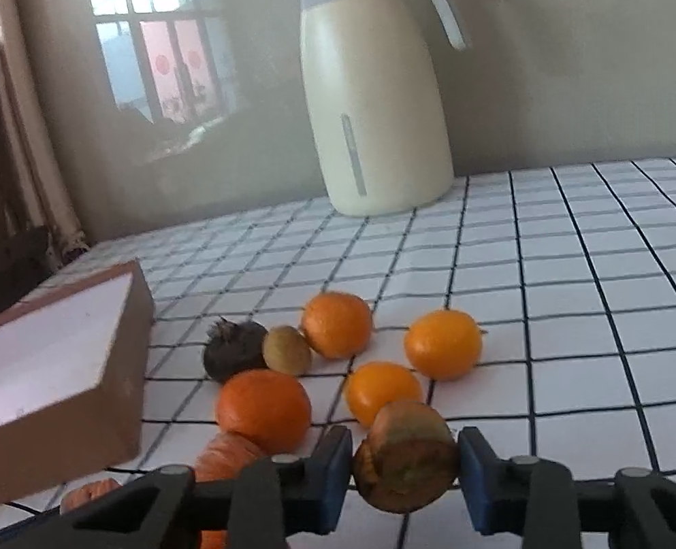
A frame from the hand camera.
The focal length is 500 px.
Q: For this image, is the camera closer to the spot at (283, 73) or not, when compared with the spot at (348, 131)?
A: nope
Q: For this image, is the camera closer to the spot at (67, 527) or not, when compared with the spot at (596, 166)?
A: yep
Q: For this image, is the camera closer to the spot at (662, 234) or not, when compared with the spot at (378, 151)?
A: yep
